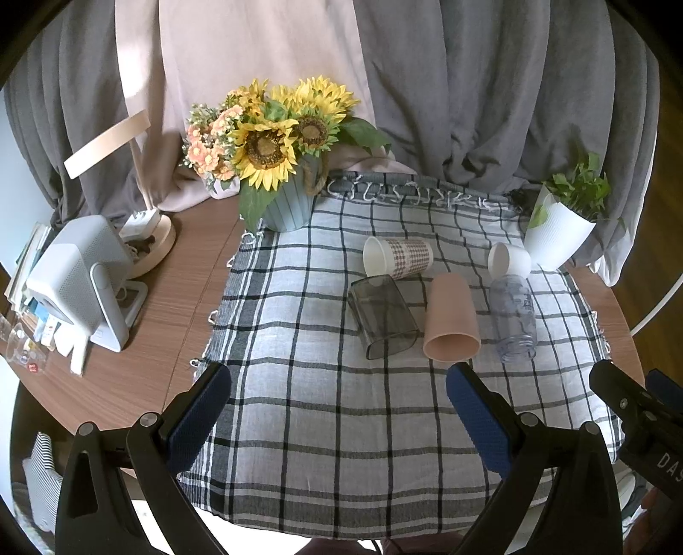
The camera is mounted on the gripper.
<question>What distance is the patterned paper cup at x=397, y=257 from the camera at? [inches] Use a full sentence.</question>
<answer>The patterned paper cup at x=397, y=257 is at a depth of 14.1 in.</answer>
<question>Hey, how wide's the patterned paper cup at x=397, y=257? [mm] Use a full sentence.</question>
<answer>A grasp on the patterned paper cup at x=397, y=257 requires a jaw opening of about 61 mm.</answer>
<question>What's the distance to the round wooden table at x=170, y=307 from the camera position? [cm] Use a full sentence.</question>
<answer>The round wooden table at x=170, y=307 lies at roughly 37.4 cm from the camera.</answer>
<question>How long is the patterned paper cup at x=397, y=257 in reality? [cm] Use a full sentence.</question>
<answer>From one end to the other, the patterned paper cup at x=397, y=257 is roughly 10.9 cm.</answer>
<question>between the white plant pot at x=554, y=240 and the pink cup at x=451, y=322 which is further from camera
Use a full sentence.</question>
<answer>Given the white plant pot at x=554, y=240 and the pink cup at x=451, y=322, the farther one from the lens is the white plant pot.</answer>
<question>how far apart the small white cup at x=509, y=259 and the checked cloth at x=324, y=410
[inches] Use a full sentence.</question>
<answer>Taking depth into account, the small white cup at x=509, y=259 and the checked cloth at x=324, y=410 are 14.0 in apart.</answer>
